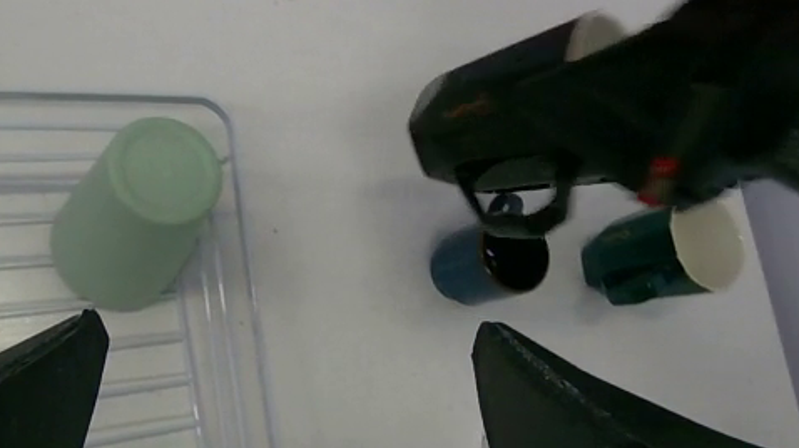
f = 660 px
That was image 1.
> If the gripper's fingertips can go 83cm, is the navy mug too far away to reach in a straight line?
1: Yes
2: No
2
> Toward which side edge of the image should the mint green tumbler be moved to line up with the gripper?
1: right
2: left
1
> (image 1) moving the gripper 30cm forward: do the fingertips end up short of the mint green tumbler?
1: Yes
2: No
2
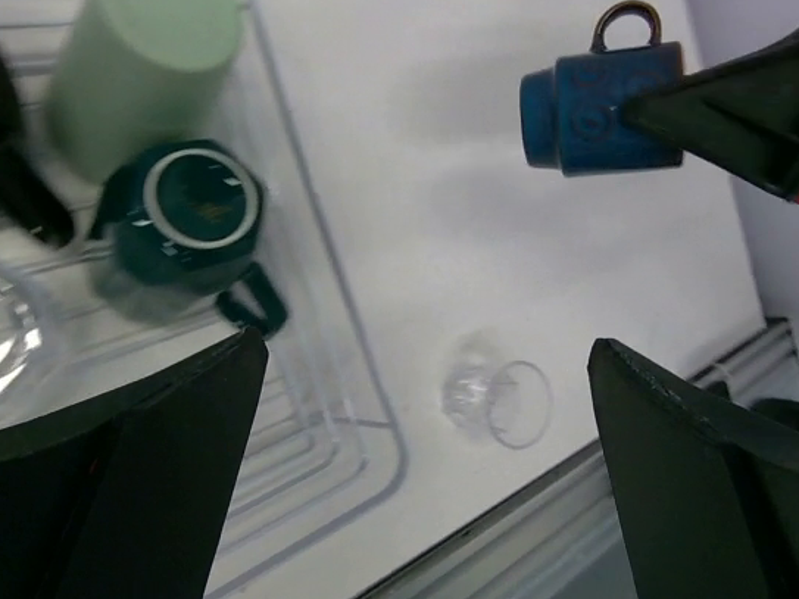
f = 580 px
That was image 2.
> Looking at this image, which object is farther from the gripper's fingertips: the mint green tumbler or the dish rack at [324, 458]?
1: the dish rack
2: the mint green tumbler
1
